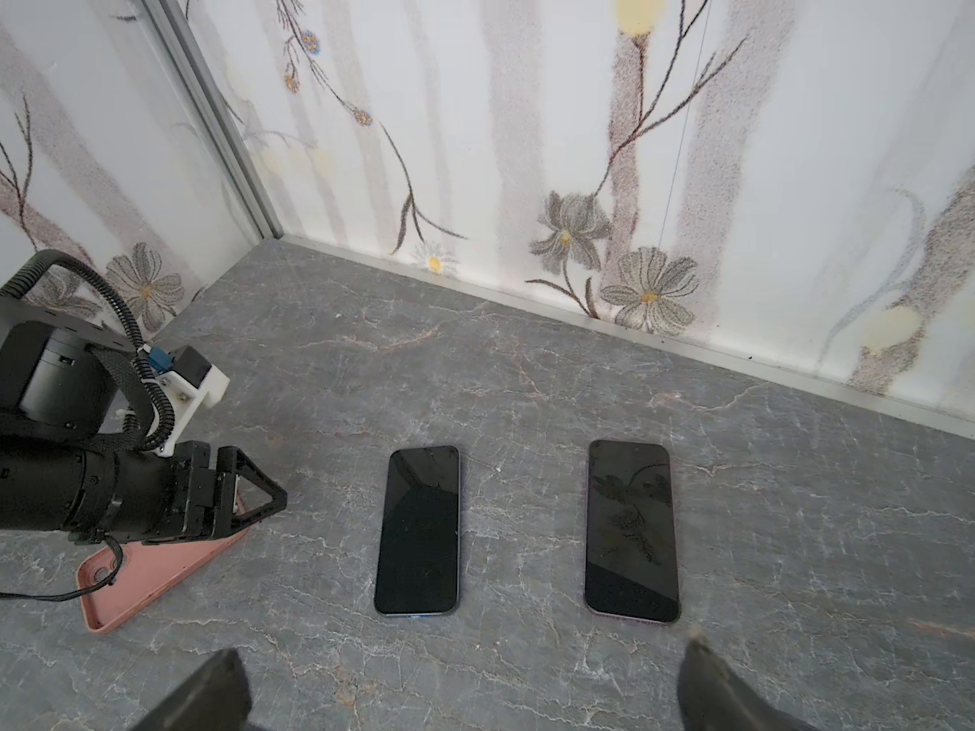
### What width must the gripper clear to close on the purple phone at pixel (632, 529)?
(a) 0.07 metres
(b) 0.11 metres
(a)

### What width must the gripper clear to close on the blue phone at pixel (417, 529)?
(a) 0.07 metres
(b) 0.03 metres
(a)

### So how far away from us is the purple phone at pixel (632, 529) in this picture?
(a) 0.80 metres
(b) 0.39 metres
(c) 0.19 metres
(b)

